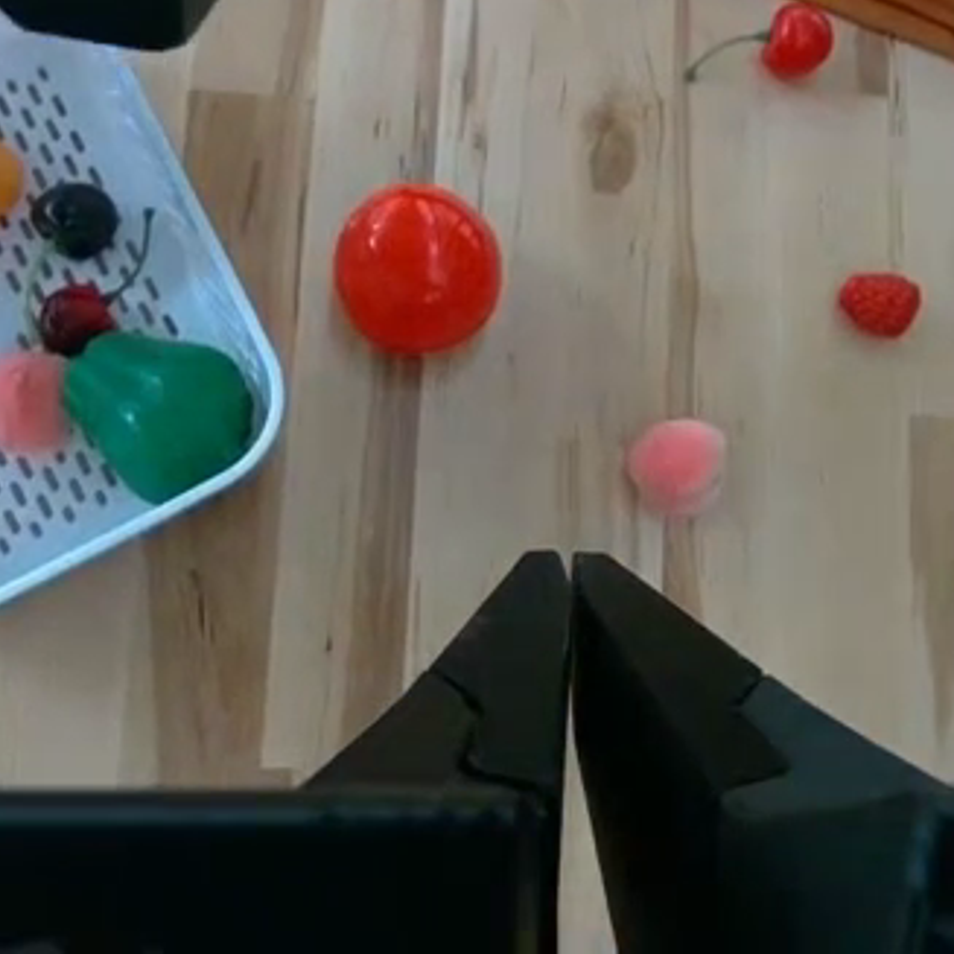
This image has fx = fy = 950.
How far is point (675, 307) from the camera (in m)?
0.347
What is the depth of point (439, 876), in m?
0.035
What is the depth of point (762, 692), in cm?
7.1
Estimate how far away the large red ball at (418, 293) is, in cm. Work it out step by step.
Real size: about 5.3 cm
Edge pixels: (418, 185), (418, 354)
Size in the image = 354 - 185 = 169 px
Depth = focal length * real size / size in the image = 950 * 5.3 / 169 = 29.8 cm
